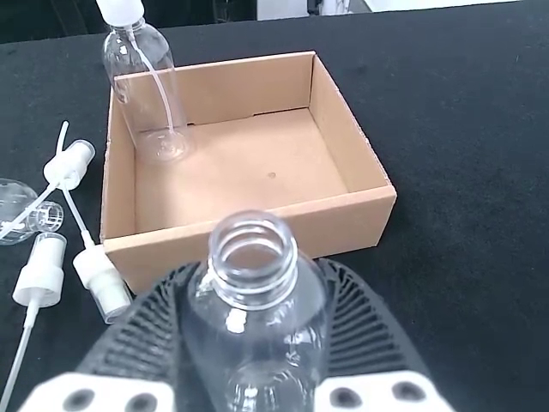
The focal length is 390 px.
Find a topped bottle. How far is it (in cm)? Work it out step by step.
Position in the image: (135, 49)
Opposite edges: (113, 85), (174, 70)
Span in the image = sqrt((174 - 113)**2 + (85 - 70)**2) = 63 px
Physical span ~ 3.9 cm
Distance from the camera = focal length * physical span / span in the image = 390 * 3.9 / 63 = 24.1 cm
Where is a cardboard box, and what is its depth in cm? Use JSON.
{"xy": [283, 149], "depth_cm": 28.3}
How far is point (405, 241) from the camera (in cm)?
23.9
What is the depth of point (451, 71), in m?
0.331
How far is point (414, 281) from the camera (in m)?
0.224
